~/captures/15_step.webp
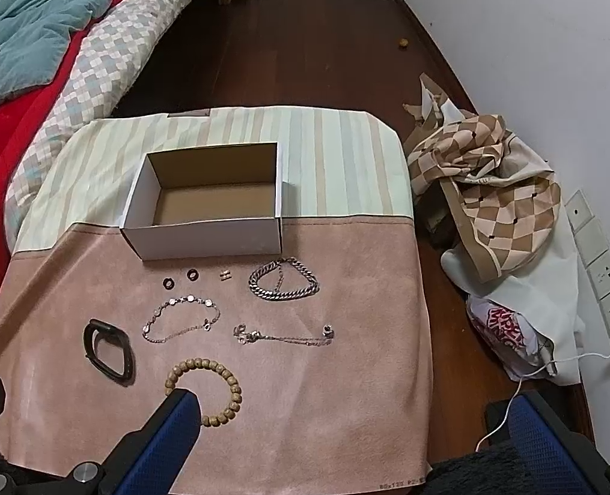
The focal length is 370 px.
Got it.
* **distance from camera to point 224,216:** 46.4 cm
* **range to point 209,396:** 34.7 cm
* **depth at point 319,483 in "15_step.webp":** 29.9 cm
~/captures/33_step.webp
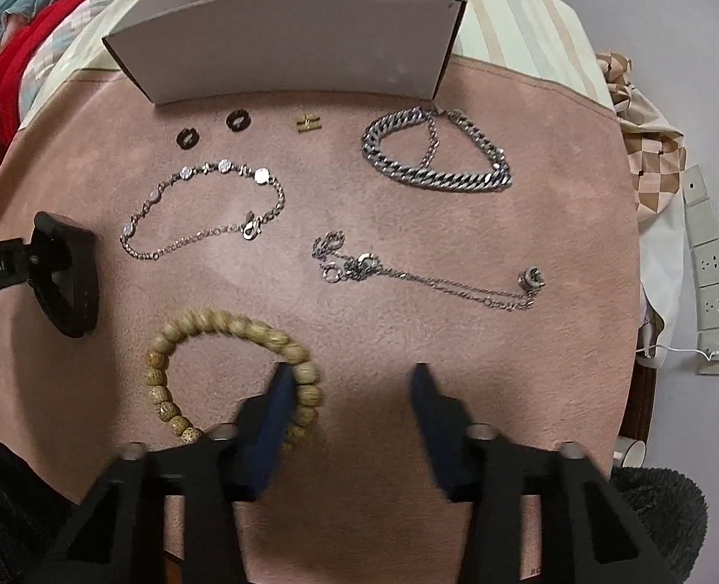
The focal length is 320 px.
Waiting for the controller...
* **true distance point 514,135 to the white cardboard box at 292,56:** 12.7 cm
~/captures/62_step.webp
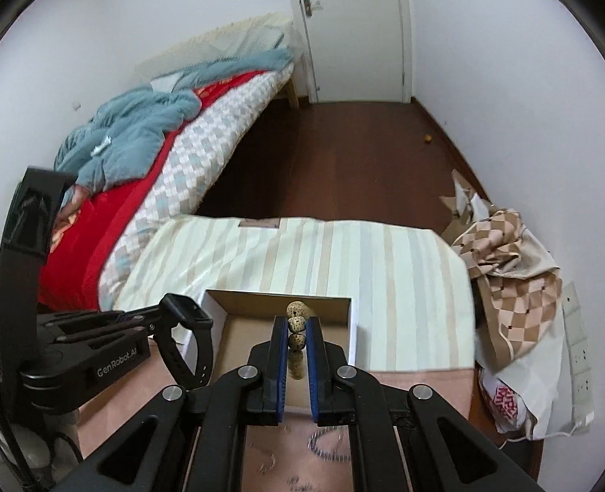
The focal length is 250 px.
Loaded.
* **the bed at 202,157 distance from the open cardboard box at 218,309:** 50.7 cm
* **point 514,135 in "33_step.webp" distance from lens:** 14.9 cm
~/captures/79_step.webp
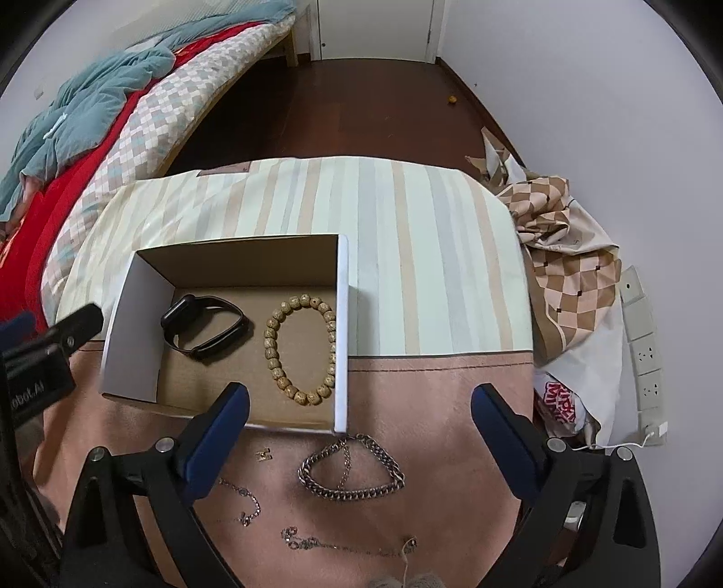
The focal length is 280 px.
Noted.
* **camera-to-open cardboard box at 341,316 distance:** 15.1 cm
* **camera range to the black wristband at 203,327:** 21.7 cm
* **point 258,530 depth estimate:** 15.6 cm
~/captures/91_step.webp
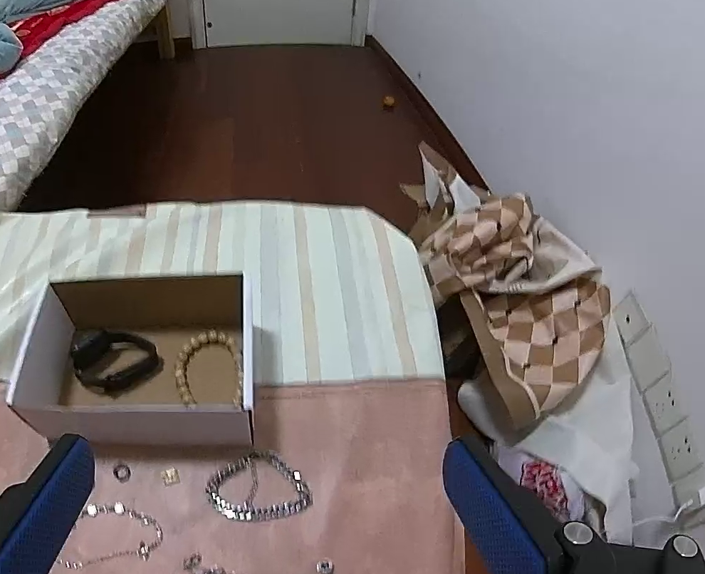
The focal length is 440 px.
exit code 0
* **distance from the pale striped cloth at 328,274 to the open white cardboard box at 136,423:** 24.0 cm
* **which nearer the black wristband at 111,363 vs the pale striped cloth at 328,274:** The black wristband
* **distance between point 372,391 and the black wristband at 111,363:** 23.0 cm
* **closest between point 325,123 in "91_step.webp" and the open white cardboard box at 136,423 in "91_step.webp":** The open white cardboard box at 136,423 in "91_step.webp"
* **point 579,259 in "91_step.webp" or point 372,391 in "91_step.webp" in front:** Point 372,391 in "91_step.webp"
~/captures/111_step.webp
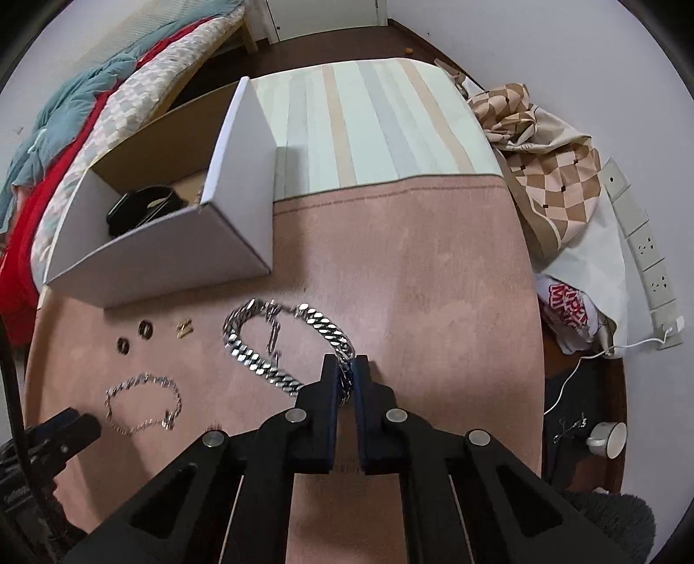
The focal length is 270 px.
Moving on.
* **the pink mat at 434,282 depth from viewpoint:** 13.9 cm
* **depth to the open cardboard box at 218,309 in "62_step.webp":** 30.4 cm
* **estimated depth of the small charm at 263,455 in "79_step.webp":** 18.2 cm
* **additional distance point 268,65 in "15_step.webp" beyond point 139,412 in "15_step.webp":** 114.7 cm
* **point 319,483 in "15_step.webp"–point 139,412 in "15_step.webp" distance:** 19.8 cm
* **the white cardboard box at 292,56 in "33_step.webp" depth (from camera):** 12.3 cm
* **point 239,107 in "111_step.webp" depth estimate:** 11.0 cm
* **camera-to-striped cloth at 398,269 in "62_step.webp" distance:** 33.3 cm
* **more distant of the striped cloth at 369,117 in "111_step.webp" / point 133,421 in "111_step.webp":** The striped cloth at 369,117 in "111_step.webp"
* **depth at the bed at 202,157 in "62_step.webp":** 63.6 cm
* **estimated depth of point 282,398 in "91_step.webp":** 34.8 cm
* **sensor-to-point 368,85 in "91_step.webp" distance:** 182.1 cm
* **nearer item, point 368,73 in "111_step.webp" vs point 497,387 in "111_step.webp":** Point 497,387 in "111_step.webp"
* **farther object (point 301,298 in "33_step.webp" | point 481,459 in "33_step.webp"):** Point 301,298 in "33_step.webp"
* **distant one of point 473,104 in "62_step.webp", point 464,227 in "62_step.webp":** Point 473,104 in "62_step.webp"
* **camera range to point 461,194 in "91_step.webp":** 95.2 cm
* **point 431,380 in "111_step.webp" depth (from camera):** 12.4 cm
